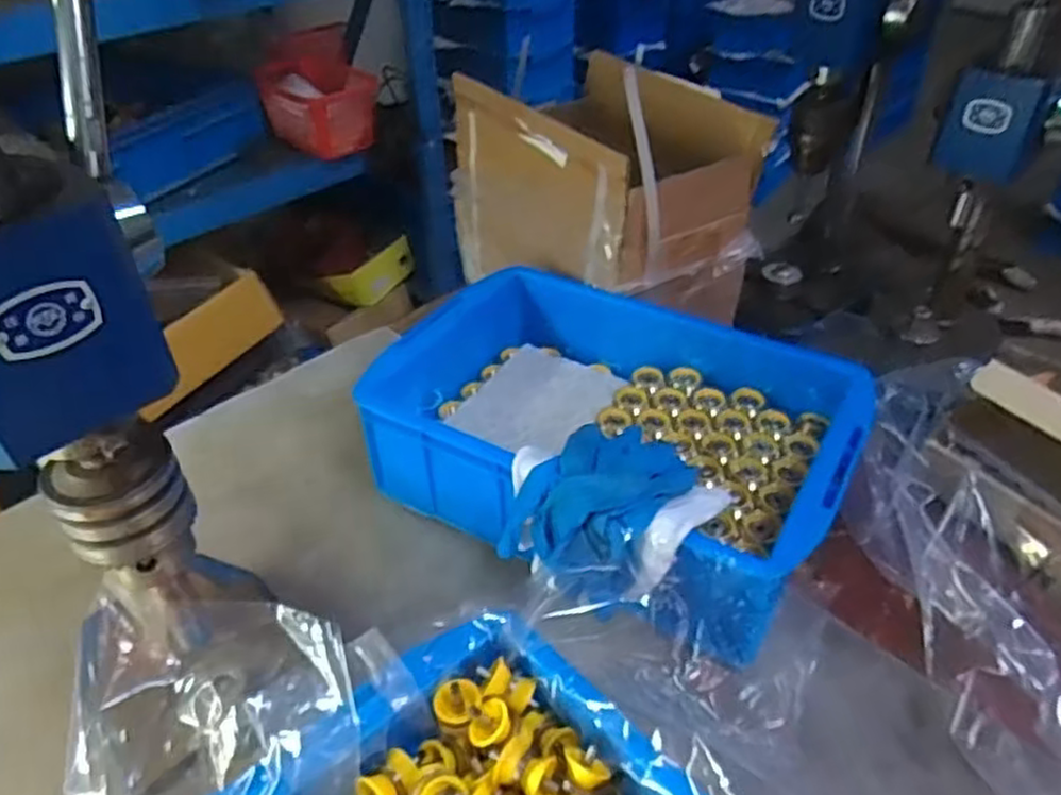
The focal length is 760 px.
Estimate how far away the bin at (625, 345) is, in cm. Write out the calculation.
Opposite edges: (403, 335), (825, 538)
True size: about 37.7 cm
Size in the image = sqrt((825 - 403)^2 + (538 - 335)^2) = 468 px
Distance from the camera = focal length * true size / size in the image = 760 * 37.7 / 468 = 61.2 cm
